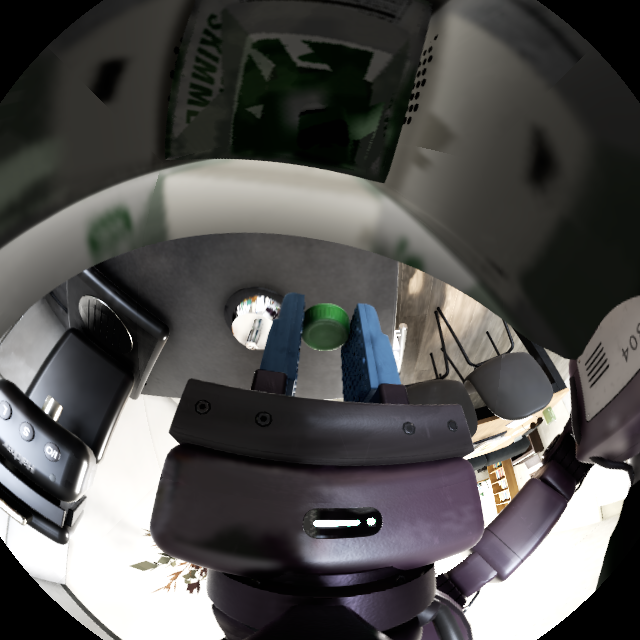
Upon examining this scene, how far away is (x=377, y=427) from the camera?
6.2 cm

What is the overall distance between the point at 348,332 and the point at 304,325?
0.02 meters

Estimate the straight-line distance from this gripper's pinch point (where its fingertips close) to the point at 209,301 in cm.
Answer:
15.6

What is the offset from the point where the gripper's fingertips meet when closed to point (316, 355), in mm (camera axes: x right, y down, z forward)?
(-7, 40, 149)

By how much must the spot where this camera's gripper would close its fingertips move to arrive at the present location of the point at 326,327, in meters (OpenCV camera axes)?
(0.001, 0.001, -0.012)

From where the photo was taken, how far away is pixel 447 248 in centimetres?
2.5

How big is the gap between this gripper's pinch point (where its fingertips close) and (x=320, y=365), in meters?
0.17

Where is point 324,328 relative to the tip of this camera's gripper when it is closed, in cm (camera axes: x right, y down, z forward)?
(0.0, 0.2, -1.2)

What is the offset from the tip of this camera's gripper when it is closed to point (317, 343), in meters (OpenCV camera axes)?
(-0.004, 0.010, -0.004)

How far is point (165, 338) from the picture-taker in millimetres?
236

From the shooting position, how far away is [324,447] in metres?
0.06

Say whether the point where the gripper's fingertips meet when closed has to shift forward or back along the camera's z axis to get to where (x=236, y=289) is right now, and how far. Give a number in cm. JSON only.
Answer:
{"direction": "forward", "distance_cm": 8.7}

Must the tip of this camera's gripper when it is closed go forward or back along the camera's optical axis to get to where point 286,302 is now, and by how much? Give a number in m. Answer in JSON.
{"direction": "back", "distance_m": 0.022}

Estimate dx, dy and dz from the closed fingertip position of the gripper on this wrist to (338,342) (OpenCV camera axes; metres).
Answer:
(0.007, 0.010, -0.005)

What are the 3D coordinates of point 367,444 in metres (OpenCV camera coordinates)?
(0.013, 0.034, 0.057)

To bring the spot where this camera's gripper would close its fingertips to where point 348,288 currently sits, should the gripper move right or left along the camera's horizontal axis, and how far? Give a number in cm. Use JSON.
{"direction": "right", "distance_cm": 2.4}

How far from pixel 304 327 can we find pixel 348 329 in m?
0.02

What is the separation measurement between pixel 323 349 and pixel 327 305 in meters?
0.03

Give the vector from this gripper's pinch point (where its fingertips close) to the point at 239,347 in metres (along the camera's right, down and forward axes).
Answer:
(-0.102, 0.031, 0.143)

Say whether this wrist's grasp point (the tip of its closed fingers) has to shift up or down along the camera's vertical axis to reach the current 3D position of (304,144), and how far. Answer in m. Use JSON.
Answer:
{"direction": "up", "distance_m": 0.046}
